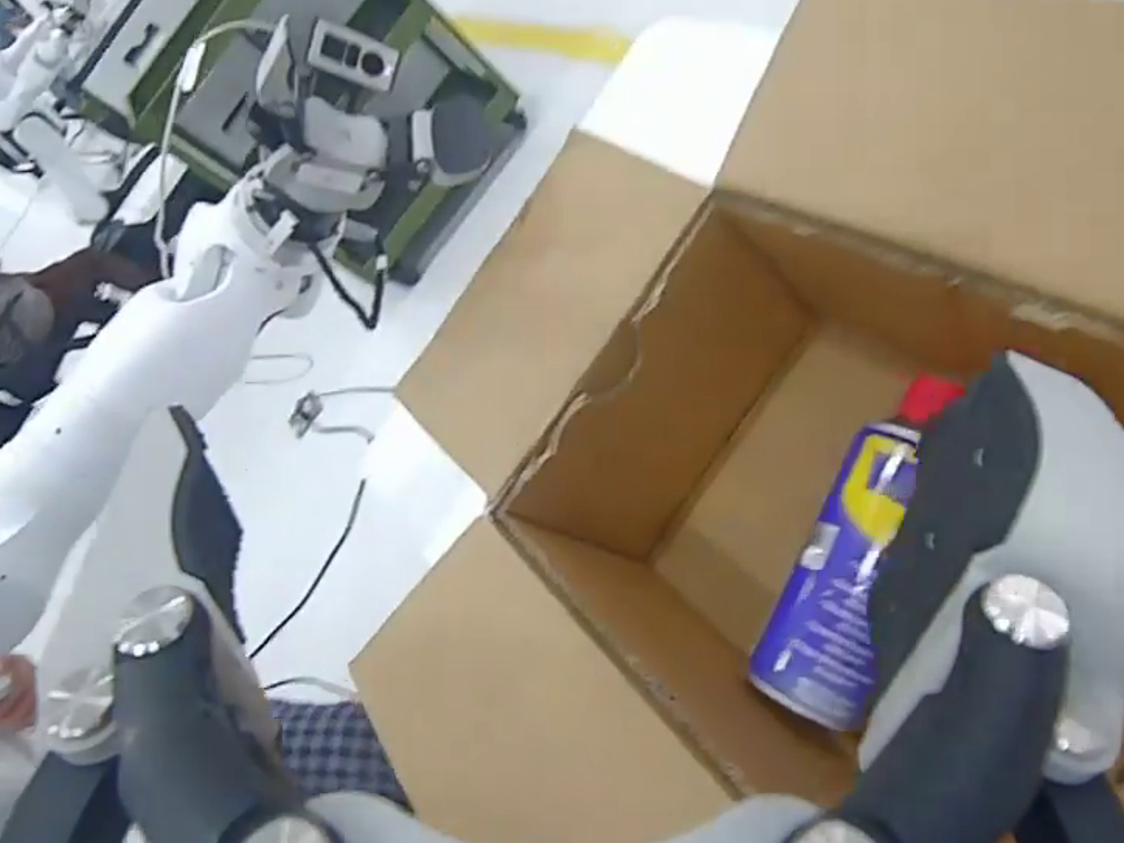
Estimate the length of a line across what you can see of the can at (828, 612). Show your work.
True size ≈ 15.5 cm
Edges: (798, 716), (885, 421)
Size in pixels = √((885 − 798)² + (716 − 421)²) = 308 px
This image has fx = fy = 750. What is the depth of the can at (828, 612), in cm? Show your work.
Depth = focal length × true size / size in pixels = 750 × 15.5 / 308 = 37.7 cm
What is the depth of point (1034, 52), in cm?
30.1
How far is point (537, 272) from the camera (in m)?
0.481
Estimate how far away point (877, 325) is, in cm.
43.6
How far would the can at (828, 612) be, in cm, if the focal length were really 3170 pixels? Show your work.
Depth = focal length × true size / size in pixels = 3170 × 15.5 / 308 = 159.5 cm
